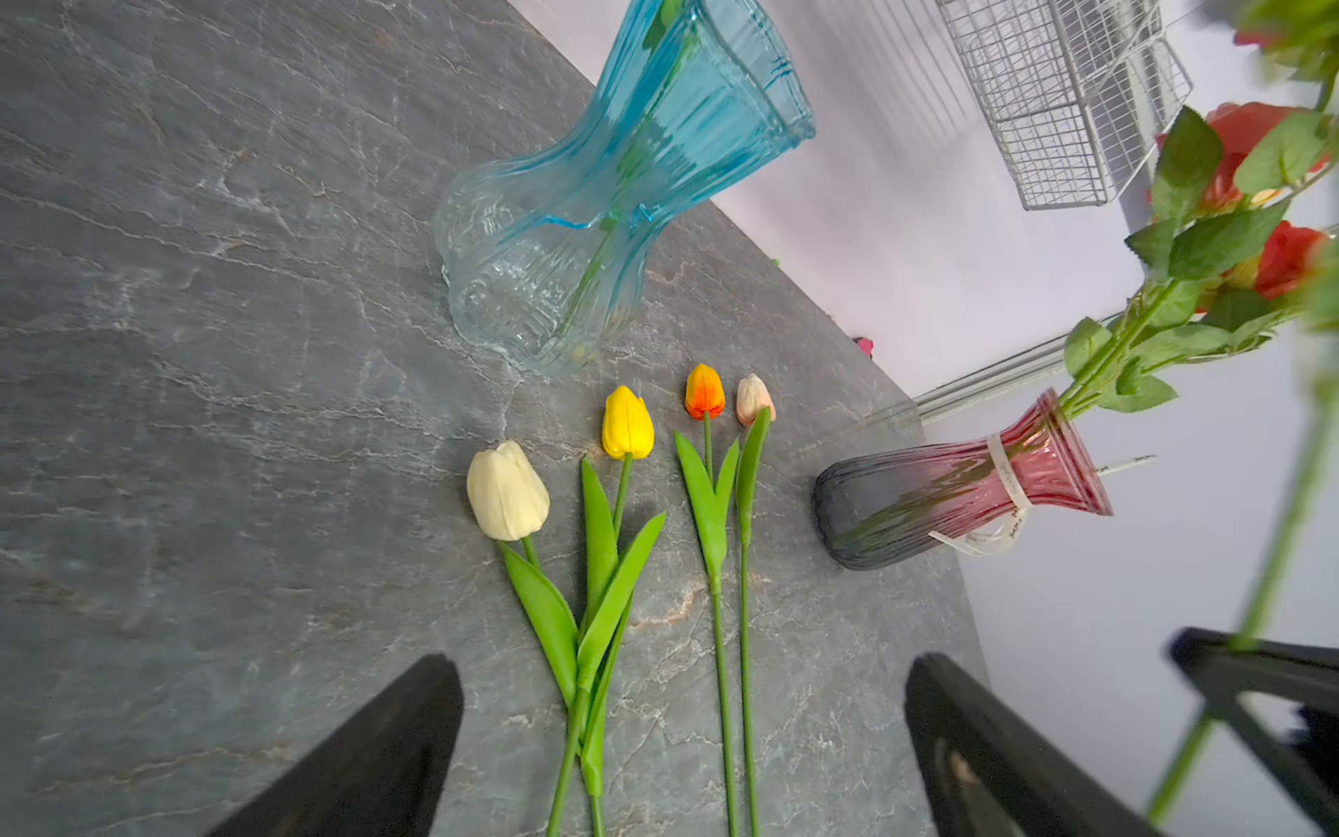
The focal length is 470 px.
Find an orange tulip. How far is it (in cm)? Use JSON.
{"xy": [704, 399], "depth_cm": 37.3}
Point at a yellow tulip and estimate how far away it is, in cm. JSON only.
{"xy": [630, 431], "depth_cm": 29.8}
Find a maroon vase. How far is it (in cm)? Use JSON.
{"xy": [899, 495], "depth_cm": 42.9}
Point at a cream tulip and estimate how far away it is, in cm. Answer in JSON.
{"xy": [750, 396], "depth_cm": 42.6}
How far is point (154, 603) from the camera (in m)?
0.155
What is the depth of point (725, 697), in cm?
30.8
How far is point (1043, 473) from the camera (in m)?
0.363
